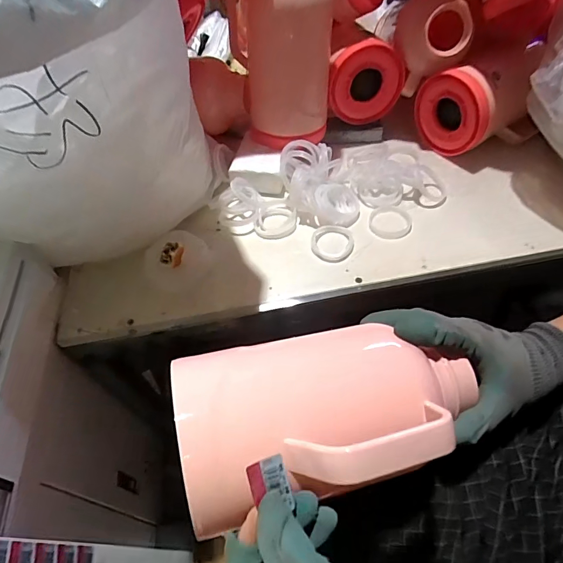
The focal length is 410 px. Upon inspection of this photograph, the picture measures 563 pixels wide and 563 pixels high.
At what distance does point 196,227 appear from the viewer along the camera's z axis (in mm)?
665

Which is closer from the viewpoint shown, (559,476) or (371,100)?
(559,476)

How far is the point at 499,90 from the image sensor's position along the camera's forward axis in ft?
2.25

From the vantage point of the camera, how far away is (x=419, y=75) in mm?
770

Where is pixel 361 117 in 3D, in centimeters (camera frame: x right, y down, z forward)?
(15.4, -31.6, 78.1)

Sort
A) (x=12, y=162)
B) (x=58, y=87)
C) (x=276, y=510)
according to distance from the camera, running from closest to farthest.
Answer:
(x=276, y=510) < (x=58, y=87) < (x=12, y=162)

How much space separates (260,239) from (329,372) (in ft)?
1.11

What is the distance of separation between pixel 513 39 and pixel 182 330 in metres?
0.83

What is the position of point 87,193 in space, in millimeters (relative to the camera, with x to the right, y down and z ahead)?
(-204, -92, 427)

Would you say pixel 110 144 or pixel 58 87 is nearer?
pixel 58 87

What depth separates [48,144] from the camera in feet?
1.15

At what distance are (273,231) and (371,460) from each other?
437 millimetres

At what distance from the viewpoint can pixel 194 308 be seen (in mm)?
561

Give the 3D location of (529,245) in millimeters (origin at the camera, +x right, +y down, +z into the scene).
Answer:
(364, -53, 596)

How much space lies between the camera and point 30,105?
0.31 m

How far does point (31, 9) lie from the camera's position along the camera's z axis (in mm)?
244

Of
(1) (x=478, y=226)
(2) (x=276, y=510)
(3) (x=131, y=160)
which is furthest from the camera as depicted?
(1) (x=478, y=226)

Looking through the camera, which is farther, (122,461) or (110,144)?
(122,461)

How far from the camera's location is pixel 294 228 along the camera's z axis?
648 mm

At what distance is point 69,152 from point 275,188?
14.95 inches

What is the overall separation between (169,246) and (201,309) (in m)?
0.10

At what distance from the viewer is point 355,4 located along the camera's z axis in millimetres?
739

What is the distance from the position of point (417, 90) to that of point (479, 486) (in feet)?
2.17
